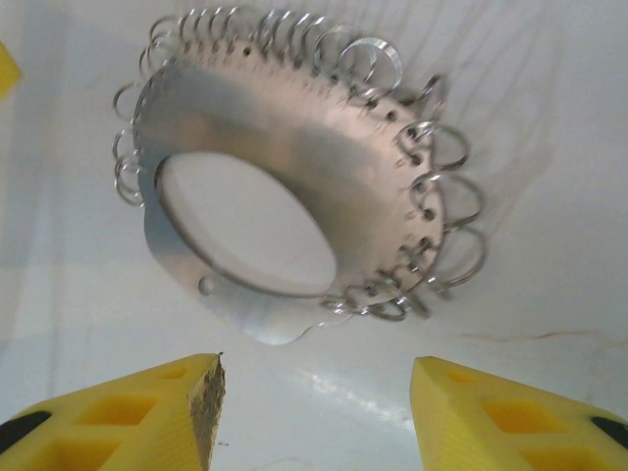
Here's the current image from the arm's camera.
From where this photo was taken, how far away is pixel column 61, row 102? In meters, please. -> I'd estimate 0.263 meters.
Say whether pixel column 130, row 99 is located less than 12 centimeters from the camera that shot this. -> No
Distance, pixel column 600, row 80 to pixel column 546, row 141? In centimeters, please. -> Roughly 2.0 centimeters in a straight line.
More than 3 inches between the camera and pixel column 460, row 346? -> Yes
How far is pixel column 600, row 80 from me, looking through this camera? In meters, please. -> Maybe 0.108 meters.
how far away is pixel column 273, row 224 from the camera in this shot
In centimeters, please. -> Looks like 16.7 centimeters.
